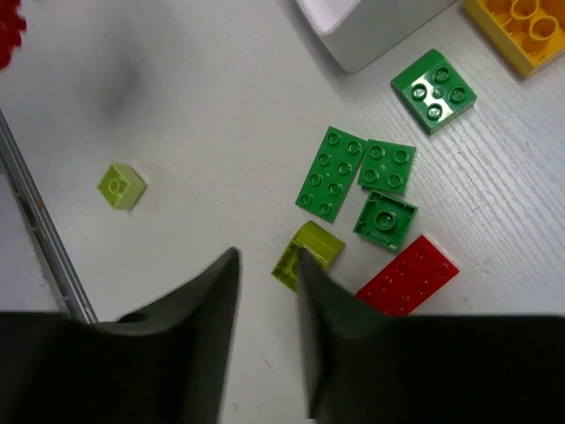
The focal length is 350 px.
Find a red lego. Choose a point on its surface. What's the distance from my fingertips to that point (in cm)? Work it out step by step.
Where the fingertips would meet: at (268, 255), depth ≈ 14.9 cm
Red lego: at (420, 269), depth ≈ 22.0 cm
Ahead = object depth − fingertip depth = 22.0 − 14.9 = 7.1 cm
Right of the fingertips ≈ 9.4 cm
Down from the fingertips ≈ 1.7 cm
Distance = √(ahead² + right² + down²) = √(7.1² + 9.4² + 1.7²) = 11.9 cm
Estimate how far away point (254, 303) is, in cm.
28.9
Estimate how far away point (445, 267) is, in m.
0.21
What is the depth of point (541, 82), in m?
0.21
